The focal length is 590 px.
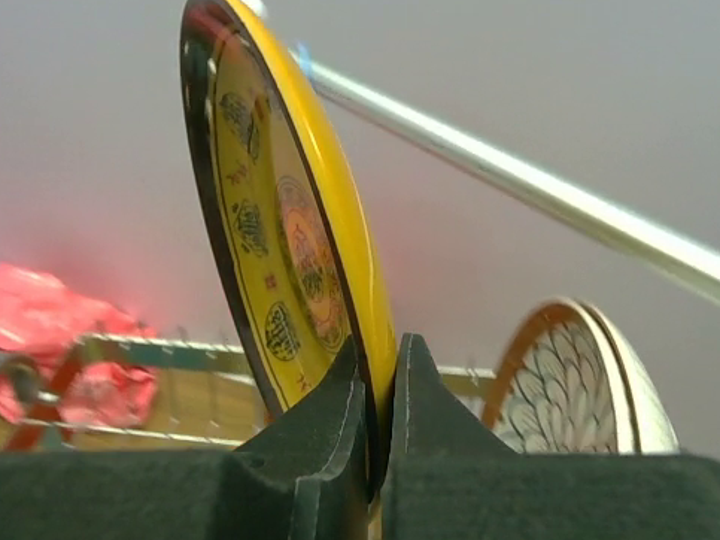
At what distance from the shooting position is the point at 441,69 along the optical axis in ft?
1.84

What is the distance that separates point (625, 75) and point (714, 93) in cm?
8.0

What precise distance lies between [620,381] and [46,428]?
36.3cm

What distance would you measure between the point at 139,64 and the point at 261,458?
27.12 inches

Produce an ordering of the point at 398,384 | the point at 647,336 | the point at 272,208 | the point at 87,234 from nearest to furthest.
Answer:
the point at 398,384 → the point at 272,208 → the point at 647,336 → the point at 87,234

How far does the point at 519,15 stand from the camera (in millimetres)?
510

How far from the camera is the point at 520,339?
1.151 feet

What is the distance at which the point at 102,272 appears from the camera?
0.90 meters

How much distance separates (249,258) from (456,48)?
1.313ft

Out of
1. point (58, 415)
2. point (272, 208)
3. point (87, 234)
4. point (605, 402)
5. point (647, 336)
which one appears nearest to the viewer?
point (272, 208)

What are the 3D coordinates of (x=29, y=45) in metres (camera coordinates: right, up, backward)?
(-0.380, 0.258, -0.703)

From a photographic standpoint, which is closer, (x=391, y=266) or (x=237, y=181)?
(x=237, y=181)

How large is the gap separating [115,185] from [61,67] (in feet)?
0.50

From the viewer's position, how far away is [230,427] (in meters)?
0.82

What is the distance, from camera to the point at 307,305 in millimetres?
203

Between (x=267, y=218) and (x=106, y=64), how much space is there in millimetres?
581

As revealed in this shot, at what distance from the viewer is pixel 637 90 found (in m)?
0.51

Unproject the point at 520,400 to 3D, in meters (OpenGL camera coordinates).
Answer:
(0.101, -0.082, -0.359)

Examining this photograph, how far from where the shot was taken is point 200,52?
0.18 metres

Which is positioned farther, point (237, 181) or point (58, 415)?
point (58, 415)

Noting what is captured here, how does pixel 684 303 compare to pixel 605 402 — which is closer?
pixel 605 402

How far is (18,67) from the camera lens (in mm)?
726

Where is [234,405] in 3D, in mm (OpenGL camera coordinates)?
(-177, -192, -851)
